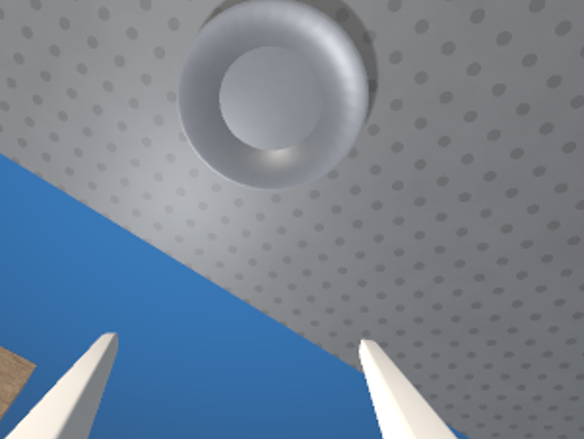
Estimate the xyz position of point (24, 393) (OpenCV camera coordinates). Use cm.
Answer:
(-160.0, 103.2, 221.4)

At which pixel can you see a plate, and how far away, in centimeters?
[272,94], 32.0 centimeters

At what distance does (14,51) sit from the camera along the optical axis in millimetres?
309

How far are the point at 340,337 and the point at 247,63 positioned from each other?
0.313 metres

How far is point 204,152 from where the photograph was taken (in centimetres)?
33.7

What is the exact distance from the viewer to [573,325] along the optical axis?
1.440 ft

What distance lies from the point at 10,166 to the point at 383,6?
1618 mm

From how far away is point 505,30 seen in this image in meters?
0.298

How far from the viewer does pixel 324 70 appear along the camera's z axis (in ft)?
1.007

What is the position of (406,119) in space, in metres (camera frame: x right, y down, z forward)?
(0.088, -0.081, 0.333)

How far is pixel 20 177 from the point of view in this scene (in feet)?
4.731

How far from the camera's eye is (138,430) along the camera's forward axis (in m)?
2.320

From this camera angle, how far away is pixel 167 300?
174.5 centimetres
